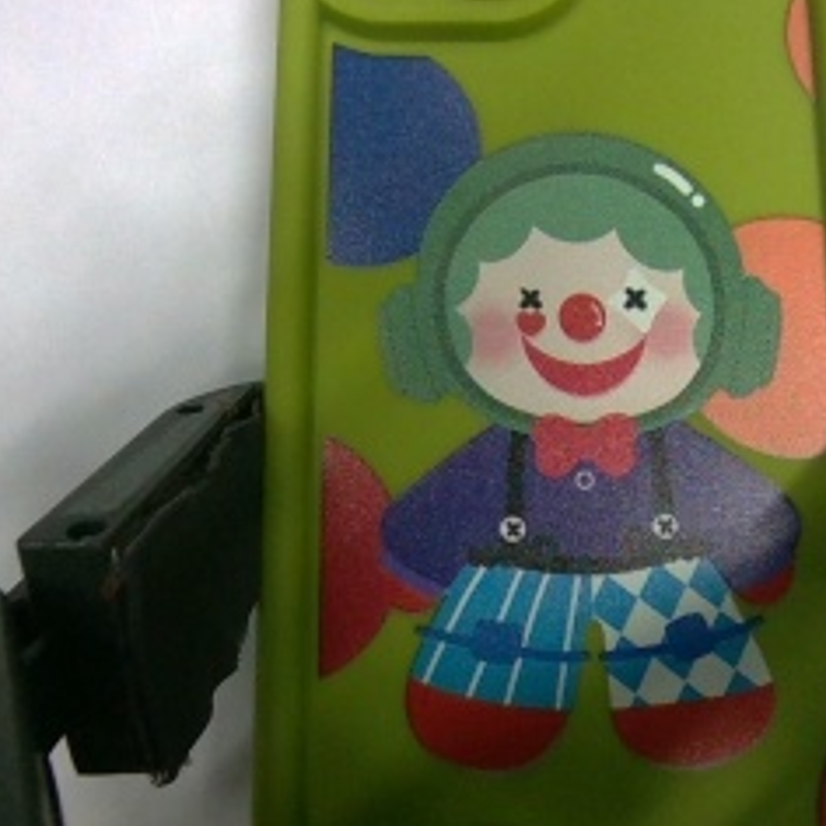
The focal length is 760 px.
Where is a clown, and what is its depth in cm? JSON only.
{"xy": [579, 316], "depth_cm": 8.1}
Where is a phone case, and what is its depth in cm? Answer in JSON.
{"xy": [579, 631], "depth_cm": 7.6}
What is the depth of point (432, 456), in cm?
7.9
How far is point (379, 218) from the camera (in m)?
0.08
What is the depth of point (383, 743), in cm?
7.5
